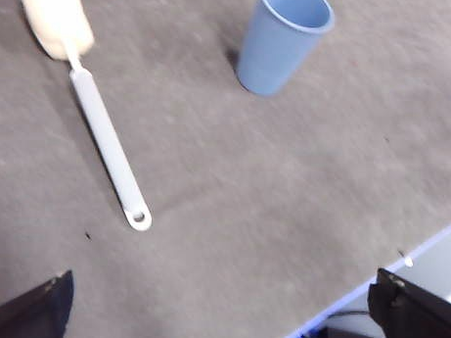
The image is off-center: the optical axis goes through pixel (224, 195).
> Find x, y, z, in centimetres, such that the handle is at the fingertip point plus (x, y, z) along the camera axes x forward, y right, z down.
(25.0, -7.8, -1.9)
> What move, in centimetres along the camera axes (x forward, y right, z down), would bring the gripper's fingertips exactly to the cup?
(35.7, 8.4, -23.4)
